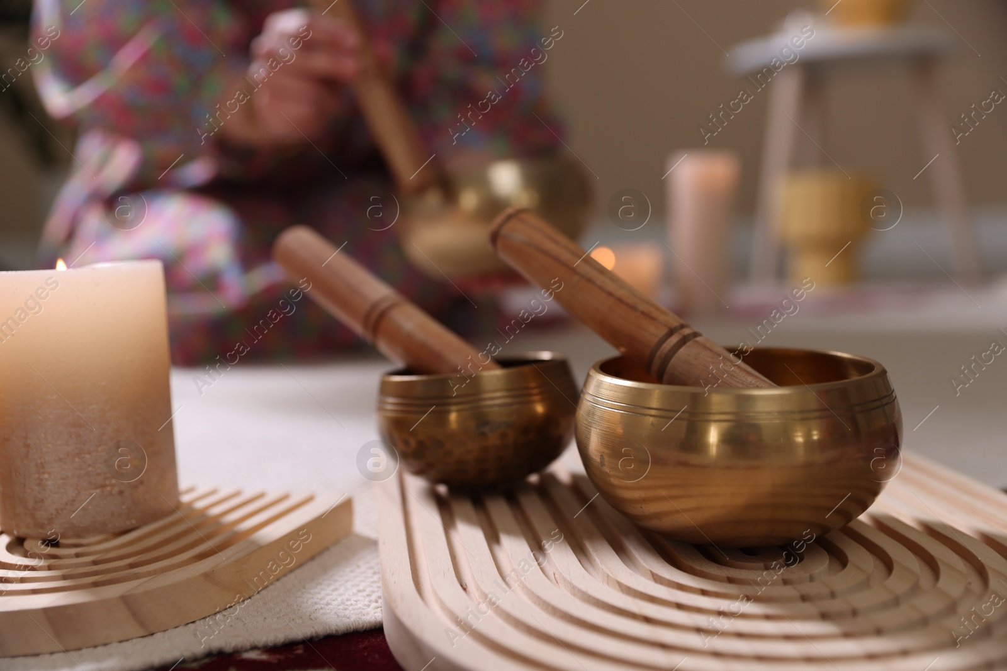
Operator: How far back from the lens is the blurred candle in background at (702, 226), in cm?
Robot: approx. 148.5 centimetres
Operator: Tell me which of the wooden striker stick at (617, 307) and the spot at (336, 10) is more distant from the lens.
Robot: the spot at (336, 10)
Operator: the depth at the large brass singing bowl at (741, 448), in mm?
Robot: approx. 486 millimetres
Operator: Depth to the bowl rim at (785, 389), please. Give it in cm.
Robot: approx. 48.7 centimetres
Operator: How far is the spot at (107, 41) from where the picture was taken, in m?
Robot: approx. 1.138 metres
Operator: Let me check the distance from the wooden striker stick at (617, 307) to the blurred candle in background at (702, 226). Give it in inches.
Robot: approx. 37.2 inches
